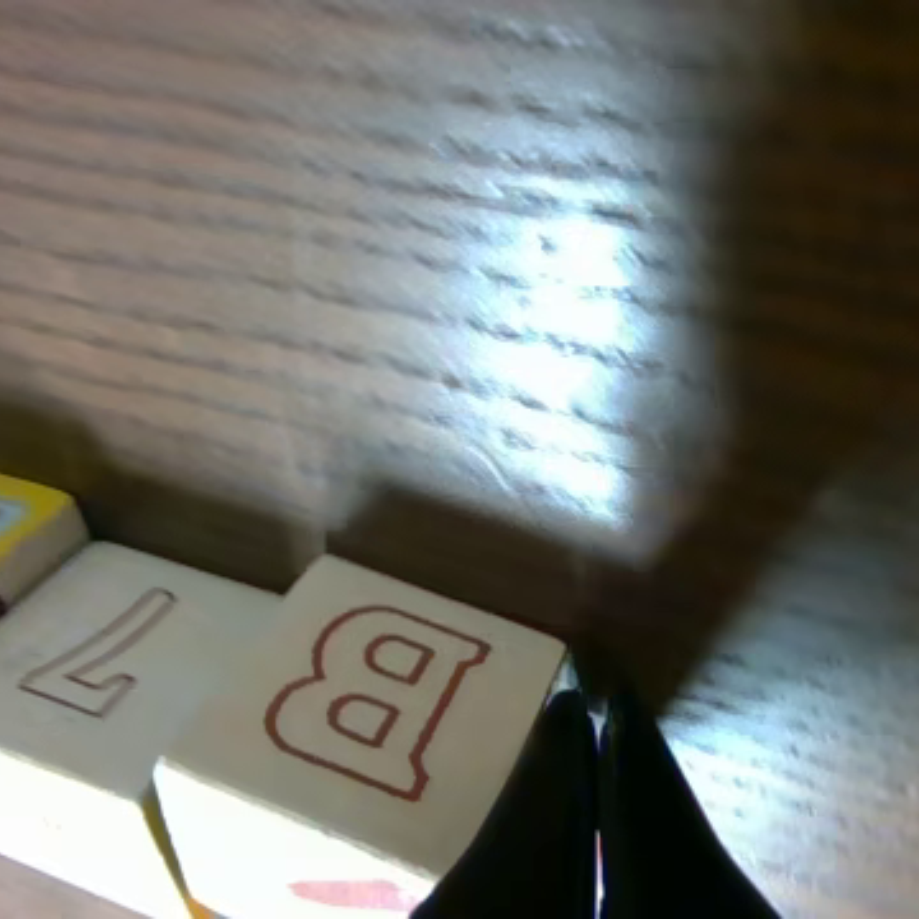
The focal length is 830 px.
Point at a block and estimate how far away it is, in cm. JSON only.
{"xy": [72, 690], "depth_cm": 9.1}
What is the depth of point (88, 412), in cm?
9.4
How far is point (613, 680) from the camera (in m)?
0.092
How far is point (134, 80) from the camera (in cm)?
6.7
